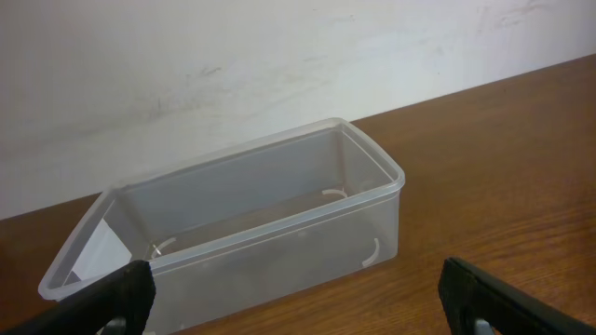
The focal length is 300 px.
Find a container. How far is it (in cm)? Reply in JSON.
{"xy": [313, 215], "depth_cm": 24.7}
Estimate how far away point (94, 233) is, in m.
0.313
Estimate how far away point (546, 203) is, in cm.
33.4
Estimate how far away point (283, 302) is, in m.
0.296
